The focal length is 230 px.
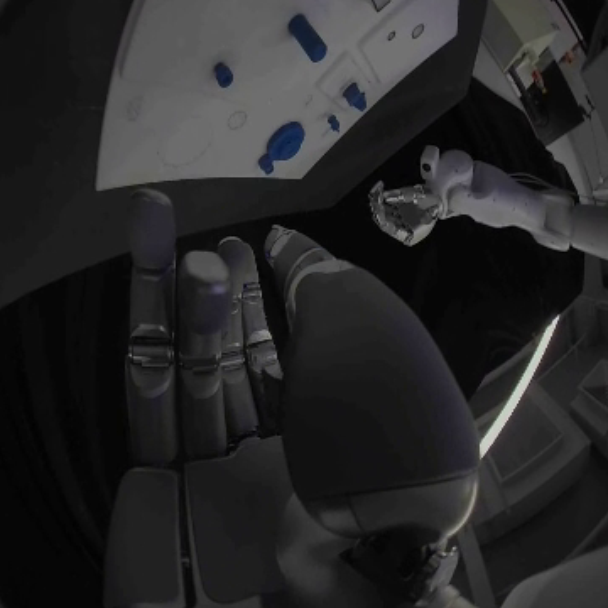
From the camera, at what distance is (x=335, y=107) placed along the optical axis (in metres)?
0.290

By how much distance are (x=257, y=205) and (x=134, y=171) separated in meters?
0.293

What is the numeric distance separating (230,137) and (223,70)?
4.00 inches

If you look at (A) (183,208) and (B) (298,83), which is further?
(A) (183,208)

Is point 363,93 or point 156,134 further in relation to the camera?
point 363,93

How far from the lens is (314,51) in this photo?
5.25 inches

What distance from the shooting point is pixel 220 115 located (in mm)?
192

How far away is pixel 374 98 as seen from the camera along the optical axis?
1.039 ft

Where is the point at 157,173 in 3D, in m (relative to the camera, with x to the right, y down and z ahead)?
(-0.162, -0.116, 0.206)

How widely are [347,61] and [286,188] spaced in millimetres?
271

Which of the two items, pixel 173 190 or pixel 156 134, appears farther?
pixel 173 190

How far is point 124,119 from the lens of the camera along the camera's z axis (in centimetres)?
12.6

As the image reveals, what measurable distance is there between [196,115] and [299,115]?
0.149m

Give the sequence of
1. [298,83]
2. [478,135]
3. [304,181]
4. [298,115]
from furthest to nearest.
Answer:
[478,135] > [304,181] > [298,115] > [298,83]

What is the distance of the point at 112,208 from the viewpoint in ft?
0.637

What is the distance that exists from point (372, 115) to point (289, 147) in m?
0.203

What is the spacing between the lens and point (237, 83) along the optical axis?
166 millimetres

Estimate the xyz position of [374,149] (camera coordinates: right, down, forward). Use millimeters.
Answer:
(188, -329, 537)

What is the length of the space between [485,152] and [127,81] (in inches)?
56.82

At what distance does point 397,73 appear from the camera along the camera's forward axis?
274 millimetres

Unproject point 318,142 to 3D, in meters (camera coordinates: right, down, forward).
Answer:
(0.026, -0.228, 0.363)

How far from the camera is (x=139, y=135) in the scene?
5.92 inches

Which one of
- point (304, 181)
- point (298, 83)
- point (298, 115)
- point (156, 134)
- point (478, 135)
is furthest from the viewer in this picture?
point (478, 135)
